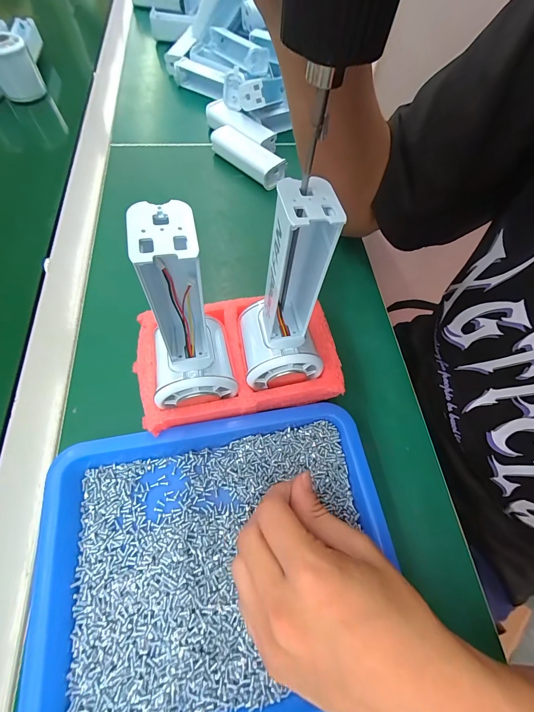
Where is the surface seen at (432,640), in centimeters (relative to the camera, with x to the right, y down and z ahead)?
(7.4, 12.7, 13.7)

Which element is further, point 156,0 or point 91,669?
point 156,0

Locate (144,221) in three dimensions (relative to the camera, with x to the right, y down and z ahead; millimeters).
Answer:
(-49, -54, 124)

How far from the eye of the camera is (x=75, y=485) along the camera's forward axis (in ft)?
0.722

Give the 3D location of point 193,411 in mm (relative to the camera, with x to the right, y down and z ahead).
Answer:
(-52, 39, 218)

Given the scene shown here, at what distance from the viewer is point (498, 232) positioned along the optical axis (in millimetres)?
218

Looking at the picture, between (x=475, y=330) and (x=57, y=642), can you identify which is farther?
(x=475, y=330)

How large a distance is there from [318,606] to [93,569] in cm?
15.7

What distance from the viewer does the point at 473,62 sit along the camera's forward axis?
0.185 m

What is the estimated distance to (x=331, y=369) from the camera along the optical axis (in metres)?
0.234

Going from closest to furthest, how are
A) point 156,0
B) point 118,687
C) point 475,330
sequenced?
point 118,687 → point 475,330 → point 156,0

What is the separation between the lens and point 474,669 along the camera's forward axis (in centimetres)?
13.5

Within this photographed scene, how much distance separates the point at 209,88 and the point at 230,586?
24.25 inches

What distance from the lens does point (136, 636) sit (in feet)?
0.615

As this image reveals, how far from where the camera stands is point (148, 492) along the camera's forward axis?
0.226 metres

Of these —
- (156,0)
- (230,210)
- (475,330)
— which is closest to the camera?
(475,330)

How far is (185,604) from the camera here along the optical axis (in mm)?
193

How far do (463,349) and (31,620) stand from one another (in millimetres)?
372

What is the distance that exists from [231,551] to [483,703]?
14.0 cm

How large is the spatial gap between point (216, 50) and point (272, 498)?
0.634m

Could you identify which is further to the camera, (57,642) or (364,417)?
(364,417)

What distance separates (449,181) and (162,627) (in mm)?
351

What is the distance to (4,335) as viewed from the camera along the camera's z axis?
0.869 m
